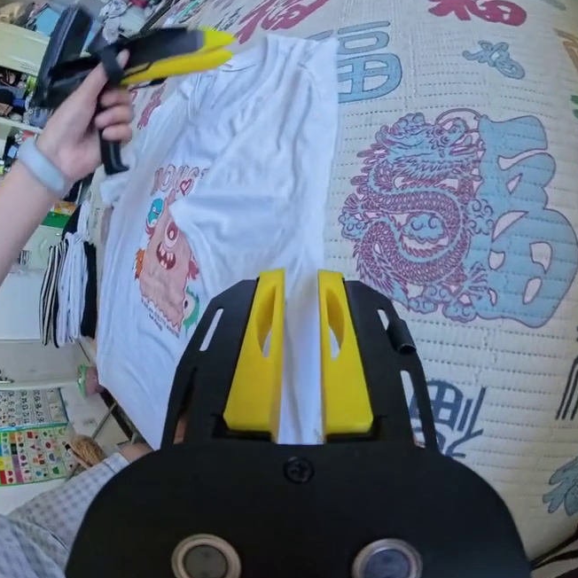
Prompt: Give the depth of pixel (307, 399) relative to the camera.
[A] 0.217 meters
[B] 0.112 meters
Response: A

Prompt: If I'm looking through this camera, how far away is pixel (341, 97)?
[A] 0.203 meters
[B] 0.294 meters
Response: A

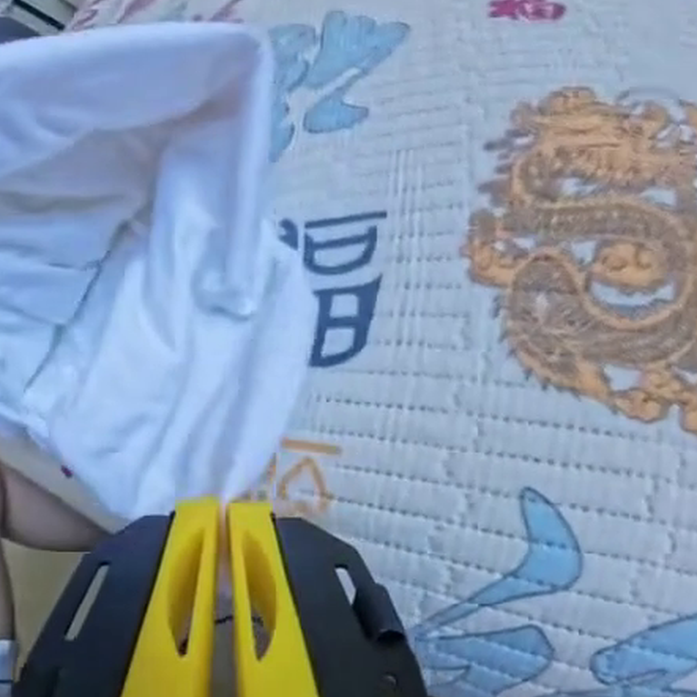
Prompt: Give the depth of pixel (63, 659) relative to the camera.
[A] 0.101 meters
[B] 0.071 meters
[C] 0.050 meters
[D] 0.145 meters
Response: C

Prompt: If I'm looking through this camera, how far away is pixel (342, 500)?
[A] 0.101 meters
[B] 0.183 meters
Response: B

